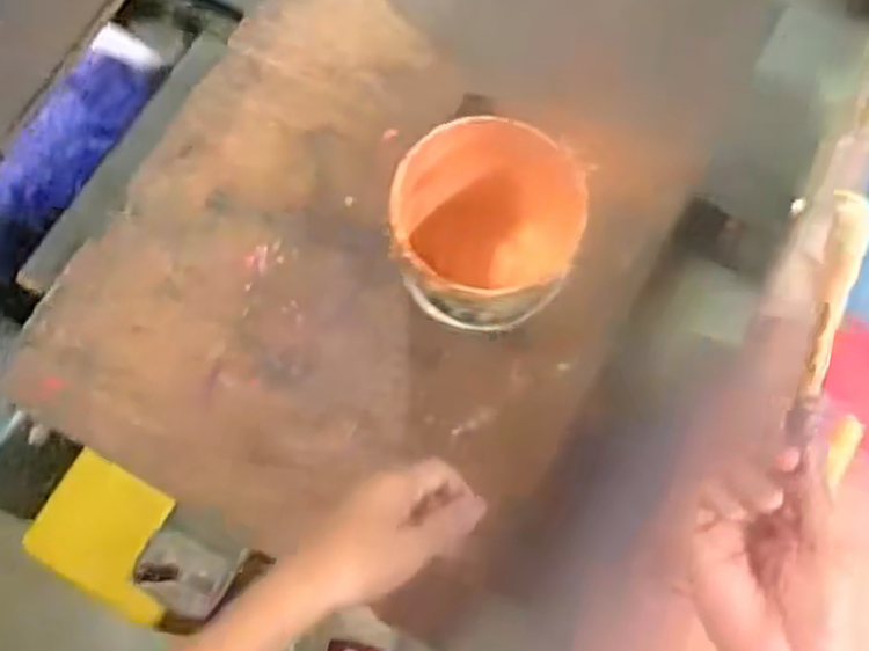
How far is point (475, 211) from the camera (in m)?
0.57
